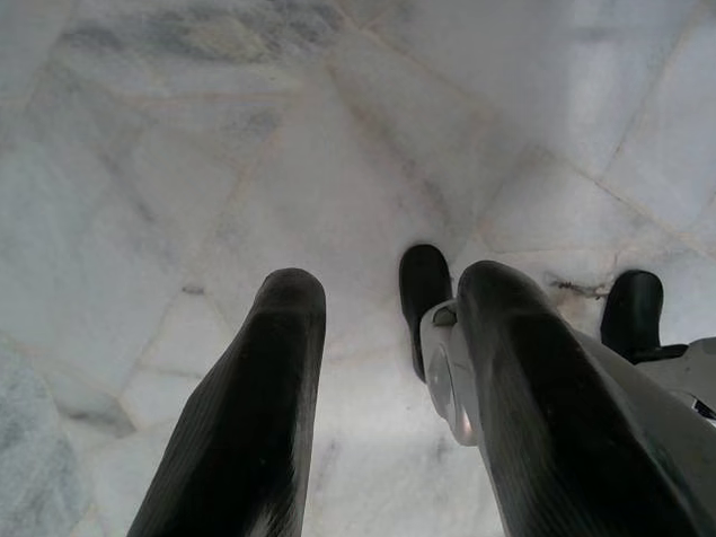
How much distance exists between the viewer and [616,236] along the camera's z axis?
0.62 meters

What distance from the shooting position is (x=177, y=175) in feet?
2.08

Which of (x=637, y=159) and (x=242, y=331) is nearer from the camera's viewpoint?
(x=242, y=331)

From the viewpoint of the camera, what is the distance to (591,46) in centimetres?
62.0

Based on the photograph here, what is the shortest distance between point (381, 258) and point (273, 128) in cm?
23.3

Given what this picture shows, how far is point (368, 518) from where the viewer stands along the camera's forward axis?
0.67 m

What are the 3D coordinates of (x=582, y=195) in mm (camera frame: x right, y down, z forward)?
(309, -100, 621)

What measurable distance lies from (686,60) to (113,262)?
2.783 feet

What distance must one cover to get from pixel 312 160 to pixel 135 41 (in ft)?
0.96

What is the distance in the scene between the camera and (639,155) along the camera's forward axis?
61.6 cm

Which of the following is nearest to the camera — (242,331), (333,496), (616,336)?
(242,331)

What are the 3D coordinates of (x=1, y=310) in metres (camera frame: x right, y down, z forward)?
(-0.519, 0.062, 0.663)

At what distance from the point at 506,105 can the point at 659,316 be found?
35.5 cm

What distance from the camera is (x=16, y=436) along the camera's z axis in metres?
0.68

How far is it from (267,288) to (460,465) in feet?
2.15

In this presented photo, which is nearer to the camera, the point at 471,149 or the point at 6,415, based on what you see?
the point at 471,149

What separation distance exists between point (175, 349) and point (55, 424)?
0.22 m

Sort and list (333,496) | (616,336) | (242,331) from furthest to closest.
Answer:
1. (333,496)
2. (616,336)
3. (242,331)

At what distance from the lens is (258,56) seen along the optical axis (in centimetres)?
61.5

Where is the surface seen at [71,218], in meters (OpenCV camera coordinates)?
(-0.408, -0.072, 0.648)

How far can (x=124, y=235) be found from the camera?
0.65 m

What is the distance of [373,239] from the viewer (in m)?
0.63
